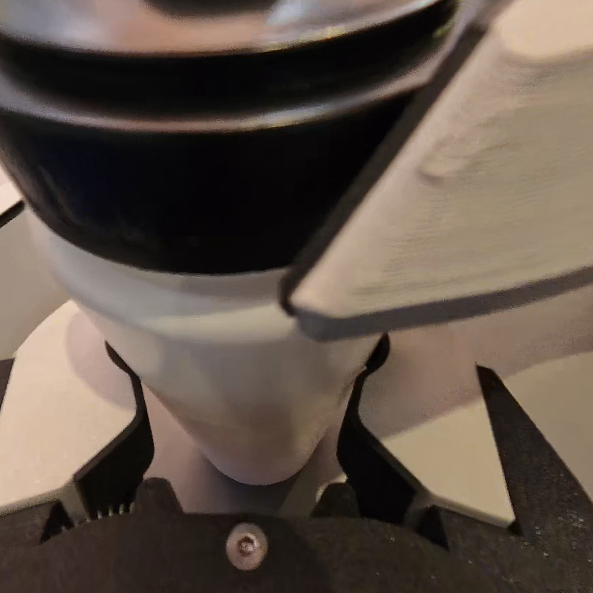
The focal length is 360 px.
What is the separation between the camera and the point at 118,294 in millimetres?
48

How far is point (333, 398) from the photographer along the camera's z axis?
9.3 cm

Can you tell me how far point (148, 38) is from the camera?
0.029 metres

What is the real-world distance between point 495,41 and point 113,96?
0.104ft

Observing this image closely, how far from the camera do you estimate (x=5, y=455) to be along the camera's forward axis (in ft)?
0.188

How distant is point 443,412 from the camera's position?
7.9 centimetres

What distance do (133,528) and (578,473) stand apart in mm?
248

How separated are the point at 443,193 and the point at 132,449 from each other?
0.069m

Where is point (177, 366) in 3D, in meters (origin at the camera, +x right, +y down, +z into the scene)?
(-0.021, 0.012, 0.060)

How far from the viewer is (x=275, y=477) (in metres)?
0.144

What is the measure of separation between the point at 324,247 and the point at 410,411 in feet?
0.178

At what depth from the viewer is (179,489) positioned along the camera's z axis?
19.0 cm

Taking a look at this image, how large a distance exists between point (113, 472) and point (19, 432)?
0.020 meters

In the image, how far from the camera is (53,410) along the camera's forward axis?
0.066 m

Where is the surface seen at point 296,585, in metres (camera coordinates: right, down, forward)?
(0.000, 0.037, 0.046)

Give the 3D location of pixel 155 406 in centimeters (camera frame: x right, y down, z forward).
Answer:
(-9.0, 7.0, 21.3)

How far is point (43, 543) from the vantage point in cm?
4.5

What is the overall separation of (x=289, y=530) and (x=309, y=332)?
0.033 metres
